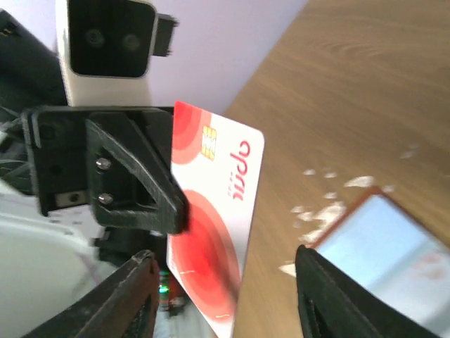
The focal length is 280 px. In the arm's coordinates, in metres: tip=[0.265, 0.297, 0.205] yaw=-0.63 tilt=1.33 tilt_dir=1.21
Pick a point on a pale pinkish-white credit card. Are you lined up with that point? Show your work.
Pale pinkish-white credit card: pixel (216, 151)
Where the gripper would land if lowered vertically: (233, 267)
Error right in the image ~ 0.017 m (measured parallel to the ground, though from here the point appears left of the landing spot)
Error up in the image ~ 0.030 m
Image right, in the arm's axes = (cos(yaw), sin(yaw)) = (cos(-0.63), sin(-0.63)) = (0.808, -0.589)
Image up, in the arm's axes = (-sin(yaw), cos(yaw)) = (0.589, 0.808)
Move = error right * image right + error up * image up = 0.017 * (0.808, -0.589) + 0.030 * (0.589, 0.808) = (0.031, 0.014) m
New position = tip + move = (0.265, 0.297) + (0.031, 0.014) = (0.296, 0.311) m
Length of the move = sqrt(0.031**2 + 0.014**2) = 0.034 m
Lined up (within 0.02 m)? 0.034 >= 0.02, so no
